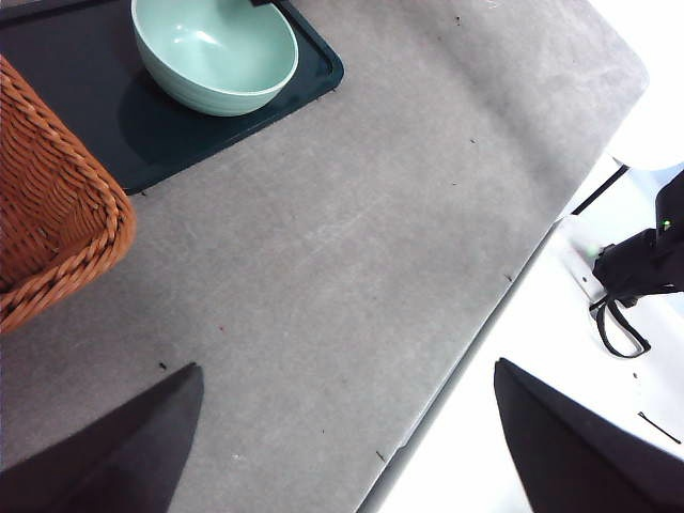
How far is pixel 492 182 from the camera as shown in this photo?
521mm

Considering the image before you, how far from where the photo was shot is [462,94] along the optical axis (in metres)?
0.561

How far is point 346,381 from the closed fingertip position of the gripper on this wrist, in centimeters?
23.7

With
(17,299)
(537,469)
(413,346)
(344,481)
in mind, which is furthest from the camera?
(413,346)

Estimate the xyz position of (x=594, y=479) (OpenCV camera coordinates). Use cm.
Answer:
(4.0, 3.6, 8.0)

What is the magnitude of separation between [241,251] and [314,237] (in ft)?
0.206

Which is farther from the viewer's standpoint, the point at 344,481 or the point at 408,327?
the point at 408,327

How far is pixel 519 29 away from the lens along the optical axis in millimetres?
686

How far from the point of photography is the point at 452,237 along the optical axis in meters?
0.460

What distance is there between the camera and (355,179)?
1.432ft

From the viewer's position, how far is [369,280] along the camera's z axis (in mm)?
397

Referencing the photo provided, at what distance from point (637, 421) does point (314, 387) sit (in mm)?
330

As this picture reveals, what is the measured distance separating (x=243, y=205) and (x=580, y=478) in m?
0.325

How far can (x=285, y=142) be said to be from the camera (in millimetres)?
419

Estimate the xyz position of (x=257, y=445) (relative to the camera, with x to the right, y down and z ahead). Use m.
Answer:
(-0.059, 0.119, 0.308)

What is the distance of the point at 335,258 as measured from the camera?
391 mm

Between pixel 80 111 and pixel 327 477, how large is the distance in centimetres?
30.4

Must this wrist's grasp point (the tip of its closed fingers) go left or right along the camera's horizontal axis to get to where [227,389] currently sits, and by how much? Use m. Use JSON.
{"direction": "left", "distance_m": 0.080}

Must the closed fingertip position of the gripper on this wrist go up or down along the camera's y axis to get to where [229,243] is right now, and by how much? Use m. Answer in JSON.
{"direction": "up", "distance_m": 0.040}

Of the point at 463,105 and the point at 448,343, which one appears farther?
the point at 463,105

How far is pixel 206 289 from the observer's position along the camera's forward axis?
0.335 m

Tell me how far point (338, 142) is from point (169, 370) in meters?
0.248

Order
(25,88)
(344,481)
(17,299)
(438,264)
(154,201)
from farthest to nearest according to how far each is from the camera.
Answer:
(438,264) > (154,201) > (344,481) > (25,88) > (17,299)

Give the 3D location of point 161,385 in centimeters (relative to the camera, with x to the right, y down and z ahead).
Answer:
(-4.1, 2.8, 10.7)

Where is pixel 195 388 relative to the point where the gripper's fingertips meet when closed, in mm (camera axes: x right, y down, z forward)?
(-38, 2, -7)

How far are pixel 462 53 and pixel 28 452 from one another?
0.577 metres

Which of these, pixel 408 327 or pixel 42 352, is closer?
pixel 42 352
